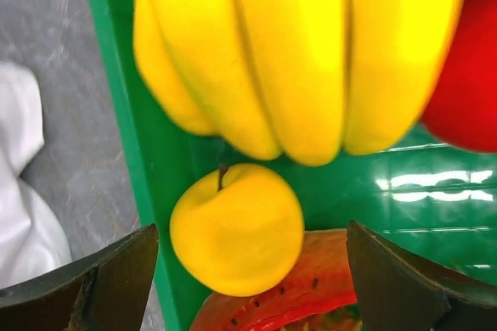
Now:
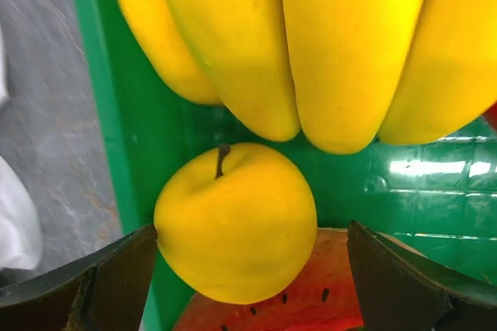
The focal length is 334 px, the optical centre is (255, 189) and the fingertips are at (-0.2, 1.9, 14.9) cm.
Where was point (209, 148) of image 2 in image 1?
[212, 170]
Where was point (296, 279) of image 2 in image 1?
[290, 273]
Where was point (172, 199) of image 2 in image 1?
[183, 212]
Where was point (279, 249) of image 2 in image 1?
[273, 247]
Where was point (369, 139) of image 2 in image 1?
[333, 150]
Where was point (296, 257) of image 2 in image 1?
[288, 253]
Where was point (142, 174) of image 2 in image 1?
[159, 195]
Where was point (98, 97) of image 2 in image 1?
[123, 134]
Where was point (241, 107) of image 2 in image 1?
[233, 135]
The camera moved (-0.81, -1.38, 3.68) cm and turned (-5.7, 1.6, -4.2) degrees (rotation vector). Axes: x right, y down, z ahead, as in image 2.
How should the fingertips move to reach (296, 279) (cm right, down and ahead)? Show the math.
Match in image 1: (290, 273)
Lens distortion: small
With the camera's turn undone = (290, 273) rotated by (5.7, -1.6, 4.2) degrees = (275, 240)
Shift in y = 240 - 279 = -39 px
Pixels from centre = 240 - 189 = 51 px
Depth = (focal length * move down - pixels from centre * move ahead) / shift = (334 * (-1.38) - 51 * 3.68) / (-39) = (-460.92 - 187.68) / (-39) = -648.6 / (-39) = 16.6 cm
Right of the camera = (x - centre x) * depth / focal length = (296 - 255) * 16.6 / 334 = 2.0 cm
Down from the camera = (y - centre y) * depth / focal length = (279 - 189) * 16.6 / 334 = 4.5 cm
From the fingertips = (right, down, depth) - fingertips = (2.0, 4.5, 16.6) - (-0.2, 1.9, 14.9) = (2.2, 2.6, 1.7) cm
Would the fingertips close on that exact spot? no
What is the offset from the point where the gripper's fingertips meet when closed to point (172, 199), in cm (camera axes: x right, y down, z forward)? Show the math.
Match in image 1: (183, 212)
Lens distortion: small
With the camera's turn undone = (183, 212) rotated by (5.7, -1.6, 4.2) degrees = (173, 173)
Shift in y = 173 - 199 = -26 px
Pixels from centre = 173 - 189 = -16 px
Depth = (focal length * move down - pixels from centre * move ahead) / shift = (334 * (-1.38) - (-16) * 3.68) / (-26) = (-460.92 - (-58.88)) / (-26) = -402.04 / (-26) = 15.5 cm
Right of the camera = (x - centre x) * depth / focal length = (172 - 255) * 15.5 / 334 = -3.9 cm
Down from the camera = (y - centre y) * depth / focal length = (199 - 189) * 15.5 / 334 = 0.5 cm
From the fingertips = (right, down, depth) - fingertips = (-3.9, 0.5, 15.5) - (-0.2, 1.9, 14.9) = (-3.7, -1.4, 0.6) cm
Would the fingertips close on that exact spot? maybe
